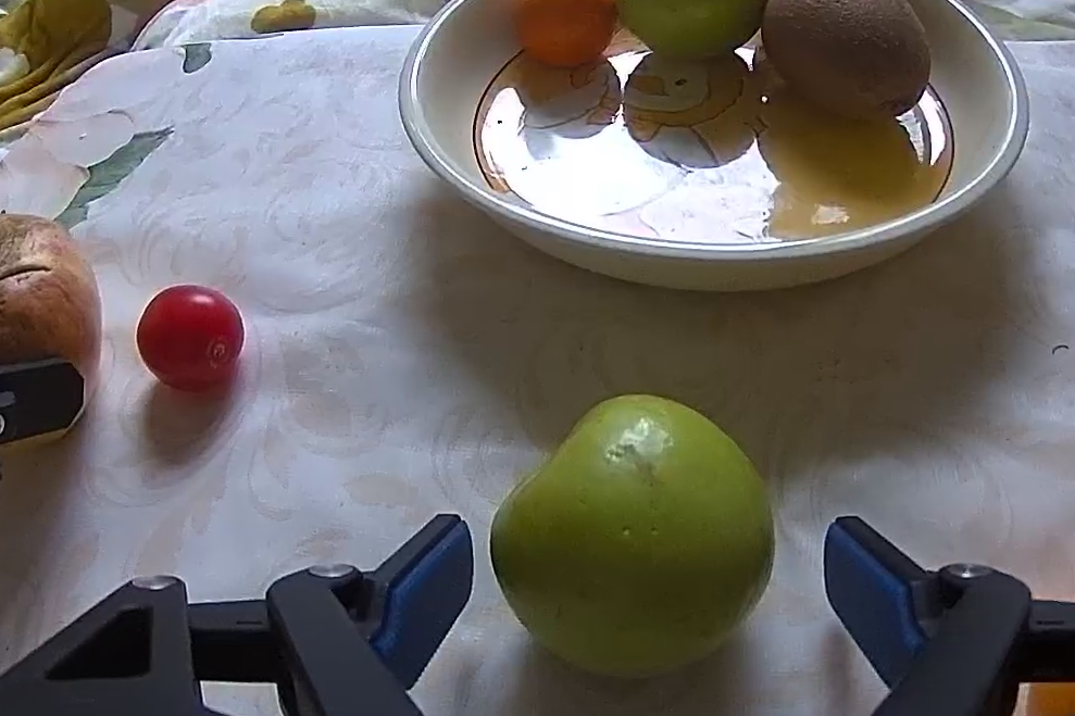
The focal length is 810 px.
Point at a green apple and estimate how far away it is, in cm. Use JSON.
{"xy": [634, 551], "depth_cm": 11.1}
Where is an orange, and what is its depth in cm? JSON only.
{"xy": [567, 16], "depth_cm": 26.3}
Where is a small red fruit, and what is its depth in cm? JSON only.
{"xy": [187, 330], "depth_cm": 18.8}
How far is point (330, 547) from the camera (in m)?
0.171
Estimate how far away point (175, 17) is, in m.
0.665
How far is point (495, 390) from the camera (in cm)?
19.6
